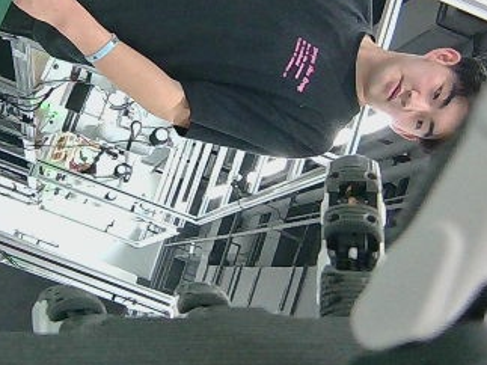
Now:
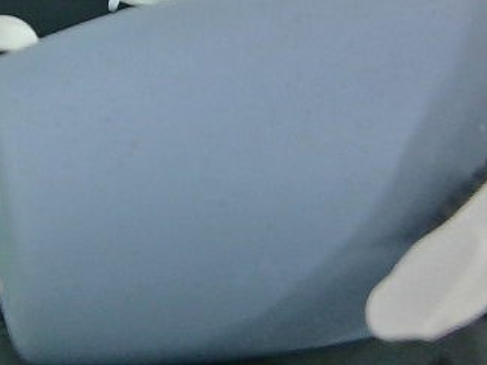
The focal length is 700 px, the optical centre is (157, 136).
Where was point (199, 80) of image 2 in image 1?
out of view
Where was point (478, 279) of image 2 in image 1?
moved
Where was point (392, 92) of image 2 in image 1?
out of view
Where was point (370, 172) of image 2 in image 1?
out of view
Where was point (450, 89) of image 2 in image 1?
out of view
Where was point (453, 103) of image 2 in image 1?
out of view
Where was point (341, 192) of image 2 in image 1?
out of view
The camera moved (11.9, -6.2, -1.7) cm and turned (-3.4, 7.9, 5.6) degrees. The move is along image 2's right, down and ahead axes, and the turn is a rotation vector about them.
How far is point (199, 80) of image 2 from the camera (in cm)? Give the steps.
Match in image 1: out of view, so can't triangulate
Depth by eye ≈ 9.9 cm
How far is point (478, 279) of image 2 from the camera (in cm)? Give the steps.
Match in image 1: it moved, so can't triangulate
Depth by eye ≈ 7.5 cm
